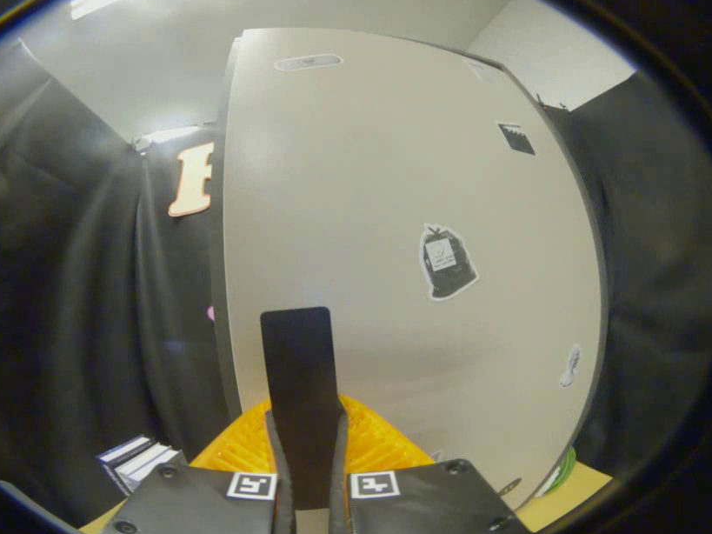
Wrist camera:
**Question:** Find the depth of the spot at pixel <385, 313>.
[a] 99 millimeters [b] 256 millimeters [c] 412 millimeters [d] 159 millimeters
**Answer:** [d]

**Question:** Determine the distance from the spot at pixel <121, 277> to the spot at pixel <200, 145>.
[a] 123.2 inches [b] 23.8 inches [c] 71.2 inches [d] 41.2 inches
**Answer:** [b]

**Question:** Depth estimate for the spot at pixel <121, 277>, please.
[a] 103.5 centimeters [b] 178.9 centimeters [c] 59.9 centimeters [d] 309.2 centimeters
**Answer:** [c]

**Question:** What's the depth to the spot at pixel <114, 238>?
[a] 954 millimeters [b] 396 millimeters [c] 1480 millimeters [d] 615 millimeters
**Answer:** [d]

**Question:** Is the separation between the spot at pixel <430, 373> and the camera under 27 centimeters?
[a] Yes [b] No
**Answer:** [a]

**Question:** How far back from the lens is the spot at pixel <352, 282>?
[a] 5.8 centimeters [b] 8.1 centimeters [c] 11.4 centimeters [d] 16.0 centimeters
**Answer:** [d]

